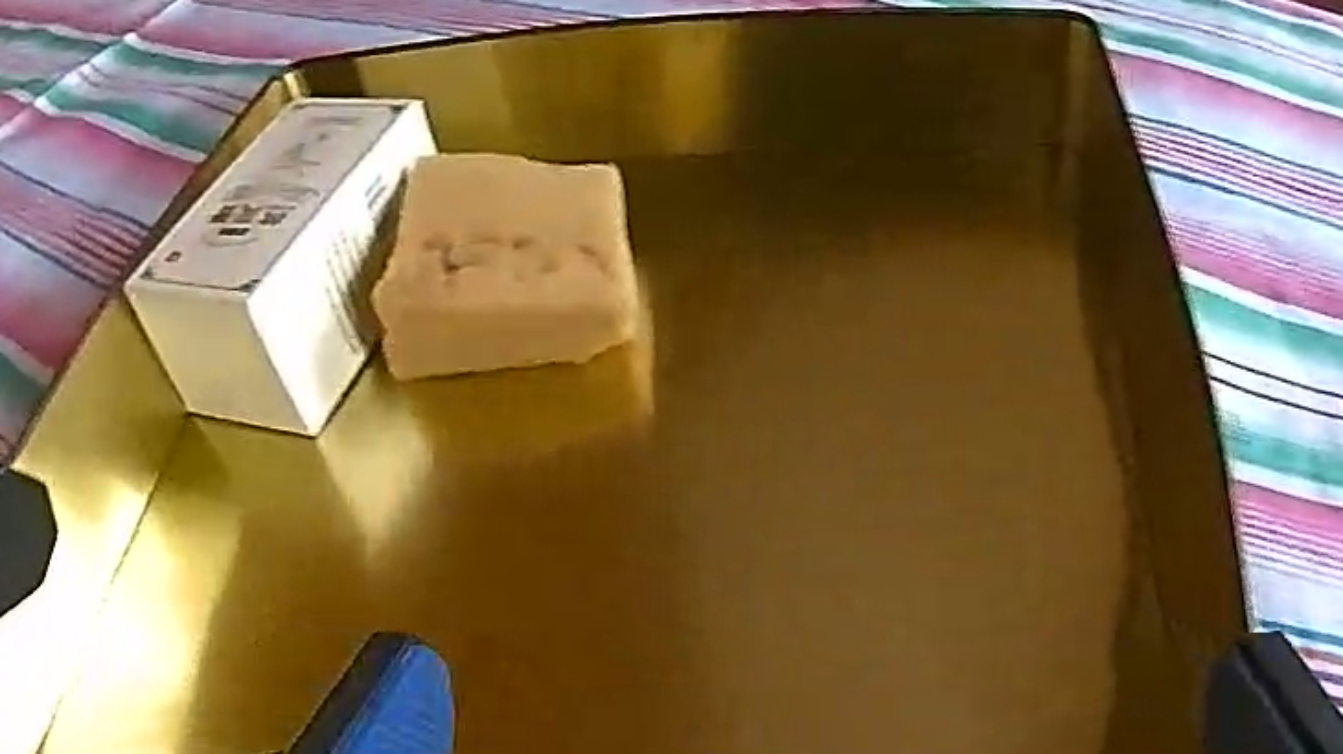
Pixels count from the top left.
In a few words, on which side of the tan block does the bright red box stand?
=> The box is white; it stands on the left.
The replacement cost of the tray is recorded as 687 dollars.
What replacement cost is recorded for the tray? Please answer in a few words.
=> 687 dollars
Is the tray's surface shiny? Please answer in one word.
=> Yes
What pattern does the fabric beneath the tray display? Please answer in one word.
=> Stripes
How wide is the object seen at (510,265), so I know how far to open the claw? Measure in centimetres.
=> 7.1 centimetres.
